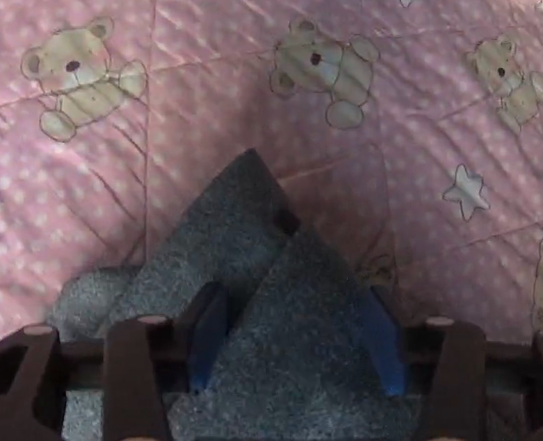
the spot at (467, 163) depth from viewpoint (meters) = 0.264
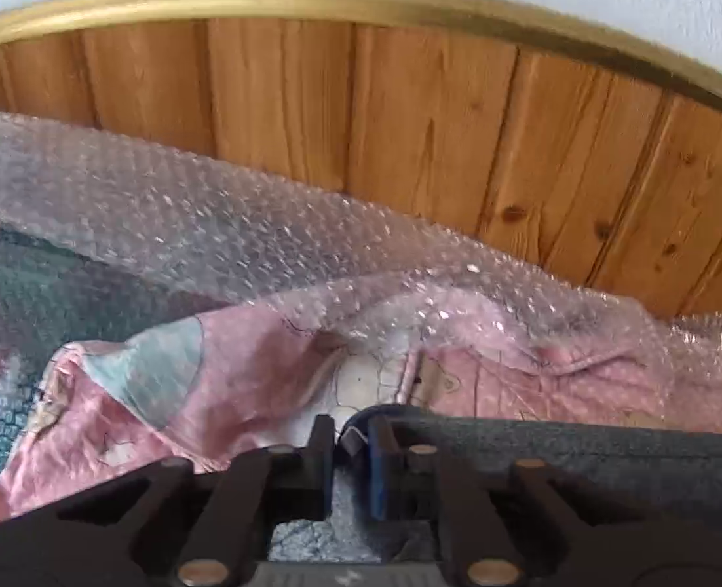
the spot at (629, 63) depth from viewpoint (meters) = 0.221
